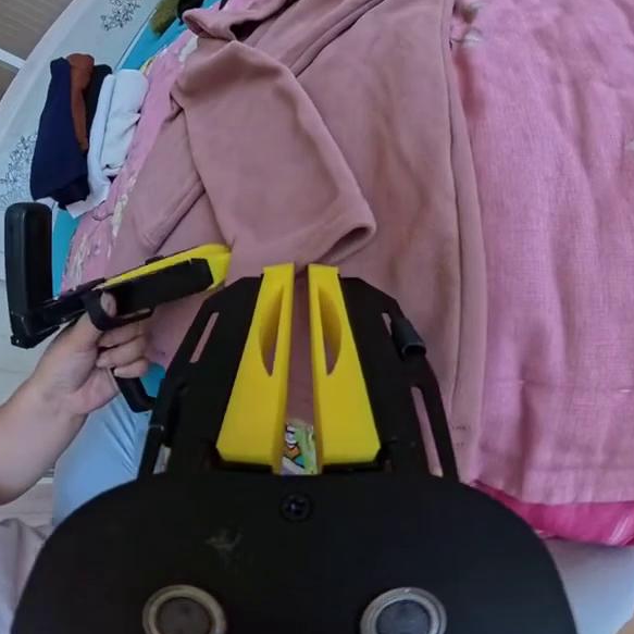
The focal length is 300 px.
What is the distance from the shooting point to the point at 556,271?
11.3 centimetres

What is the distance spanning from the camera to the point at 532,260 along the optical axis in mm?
119

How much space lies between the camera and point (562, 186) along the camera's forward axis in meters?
0.111

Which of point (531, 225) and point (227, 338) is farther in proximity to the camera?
point (531, 225)

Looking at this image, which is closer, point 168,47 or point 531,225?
point 531,225

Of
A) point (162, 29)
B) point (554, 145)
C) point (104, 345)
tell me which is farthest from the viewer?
point (162, 29)

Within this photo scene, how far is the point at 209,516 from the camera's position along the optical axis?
4.7 centimetres

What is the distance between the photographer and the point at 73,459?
353 mm

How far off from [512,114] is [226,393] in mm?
188

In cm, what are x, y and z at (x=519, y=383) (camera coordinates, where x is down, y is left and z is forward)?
(3.3, -9.2, 12.3)

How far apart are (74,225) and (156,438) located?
106.6cm

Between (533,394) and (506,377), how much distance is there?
0.050 feet

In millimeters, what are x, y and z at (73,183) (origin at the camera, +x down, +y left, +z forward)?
(-269, 526, 483)

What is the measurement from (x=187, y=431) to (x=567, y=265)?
0.156 meters

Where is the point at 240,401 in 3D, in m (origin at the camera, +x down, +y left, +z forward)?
(0.021, 0.018, 0.072)

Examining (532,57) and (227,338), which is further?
(532,57)

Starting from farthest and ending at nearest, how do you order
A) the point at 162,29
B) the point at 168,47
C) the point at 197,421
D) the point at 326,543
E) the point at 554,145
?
the point at 162,29
the point at 168,47
the point at 554,145
the point at 197,421
the point at 326,543

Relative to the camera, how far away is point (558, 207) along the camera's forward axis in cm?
11.2

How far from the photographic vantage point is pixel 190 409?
0.226 feet

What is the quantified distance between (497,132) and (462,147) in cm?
2.6

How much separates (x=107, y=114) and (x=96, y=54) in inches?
39.49

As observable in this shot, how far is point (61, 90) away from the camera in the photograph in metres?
0.391

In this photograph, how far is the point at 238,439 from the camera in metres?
0.065
